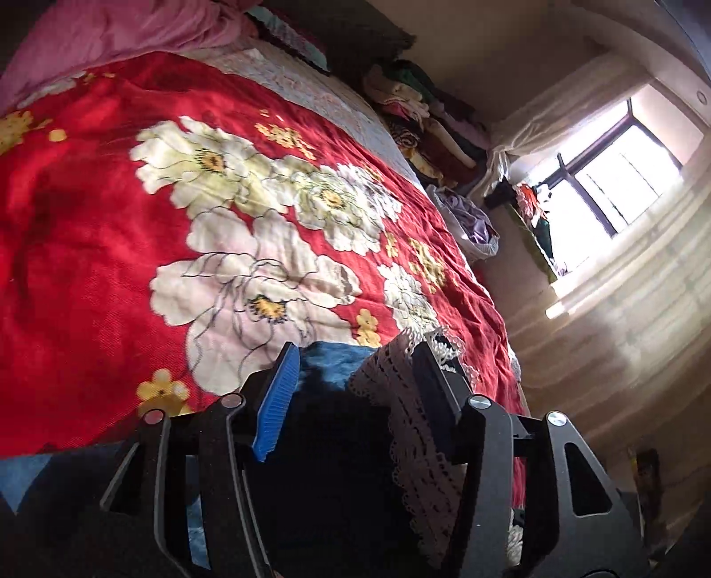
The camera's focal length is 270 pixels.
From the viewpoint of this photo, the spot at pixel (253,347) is 155 mm away.
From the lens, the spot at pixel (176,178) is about 164 mm away.
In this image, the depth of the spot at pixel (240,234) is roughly 191 mm.
